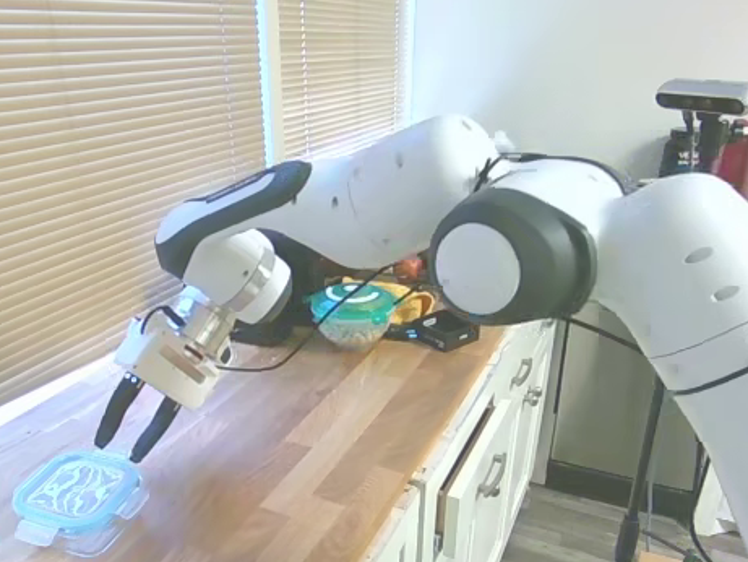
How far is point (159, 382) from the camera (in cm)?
83.6
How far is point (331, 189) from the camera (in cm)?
60.8
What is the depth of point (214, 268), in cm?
74.7
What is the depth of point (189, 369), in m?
0.89
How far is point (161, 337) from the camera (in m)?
0.80
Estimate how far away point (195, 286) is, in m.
0.77
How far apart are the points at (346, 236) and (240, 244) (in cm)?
18.4
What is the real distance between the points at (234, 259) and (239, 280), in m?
0.03
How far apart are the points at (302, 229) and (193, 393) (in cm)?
36.1
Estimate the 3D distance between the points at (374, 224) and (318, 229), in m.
0.06
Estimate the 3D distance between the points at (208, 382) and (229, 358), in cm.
4.8
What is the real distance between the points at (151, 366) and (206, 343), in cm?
8.2
